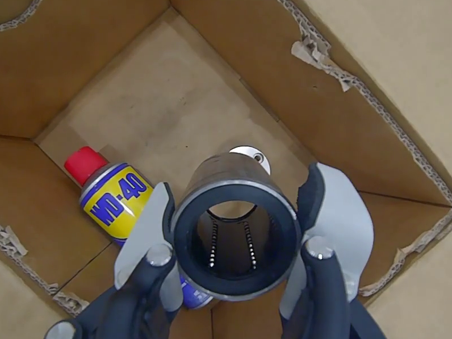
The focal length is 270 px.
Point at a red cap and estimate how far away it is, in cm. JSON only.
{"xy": [84, 162], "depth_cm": 26.3}
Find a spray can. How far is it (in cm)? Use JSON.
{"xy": [114, 193], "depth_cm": 25.0}
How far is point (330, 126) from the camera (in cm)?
23.0
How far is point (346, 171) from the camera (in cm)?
27.5
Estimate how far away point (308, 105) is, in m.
0.232
